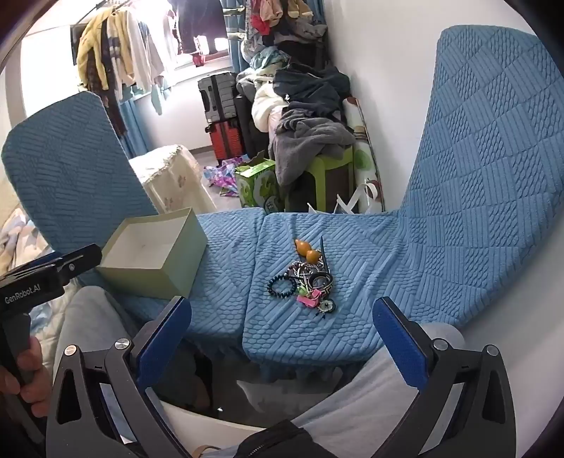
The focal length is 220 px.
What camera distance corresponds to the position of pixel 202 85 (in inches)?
49.37

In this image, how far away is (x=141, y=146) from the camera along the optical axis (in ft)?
6.38

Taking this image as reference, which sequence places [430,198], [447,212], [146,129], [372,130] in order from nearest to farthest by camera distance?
[447,212], [430,198], [372,130], [146,129]

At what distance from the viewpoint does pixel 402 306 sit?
1.122 ft

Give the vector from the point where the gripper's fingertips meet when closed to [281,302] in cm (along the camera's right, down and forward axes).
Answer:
(0.1, 8.5, 25.2)

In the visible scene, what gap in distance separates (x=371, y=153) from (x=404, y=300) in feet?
2.28

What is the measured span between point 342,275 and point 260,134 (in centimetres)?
133.2

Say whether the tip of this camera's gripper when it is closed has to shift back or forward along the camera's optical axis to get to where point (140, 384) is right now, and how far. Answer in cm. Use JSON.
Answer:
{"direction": "back", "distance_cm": 7.7}

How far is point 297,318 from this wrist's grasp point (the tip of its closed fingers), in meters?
0.25

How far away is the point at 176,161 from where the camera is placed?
801 millimetres

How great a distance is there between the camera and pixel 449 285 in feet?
0.93

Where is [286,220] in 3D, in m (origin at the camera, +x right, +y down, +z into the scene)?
(0.017, -0.037, 0.533)

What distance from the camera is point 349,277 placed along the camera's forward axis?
1.337 ft

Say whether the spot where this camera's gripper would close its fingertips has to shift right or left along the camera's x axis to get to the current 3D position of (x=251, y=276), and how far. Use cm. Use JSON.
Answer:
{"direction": "left", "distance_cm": 5.8}

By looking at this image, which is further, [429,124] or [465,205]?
[429,124]

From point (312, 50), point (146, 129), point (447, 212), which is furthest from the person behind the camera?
point (146, 129)

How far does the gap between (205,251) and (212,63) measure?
6.551ft

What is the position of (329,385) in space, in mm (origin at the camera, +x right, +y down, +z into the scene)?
(162, 492, 573)

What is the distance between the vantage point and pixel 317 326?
13.34 inches

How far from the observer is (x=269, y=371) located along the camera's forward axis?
0.39m

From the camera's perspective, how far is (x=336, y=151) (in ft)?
2.35

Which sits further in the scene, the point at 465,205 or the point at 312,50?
the point at 312,50

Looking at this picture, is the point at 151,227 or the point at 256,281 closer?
the point at 256,281

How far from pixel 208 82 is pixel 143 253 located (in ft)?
4.54

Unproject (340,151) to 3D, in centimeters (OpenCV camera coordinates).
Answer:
(21.9, -30.1, 71.8)

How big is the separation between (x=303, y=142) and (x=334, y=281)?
20.35 inches

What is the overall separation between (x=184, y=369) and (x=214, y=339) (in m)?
0.29
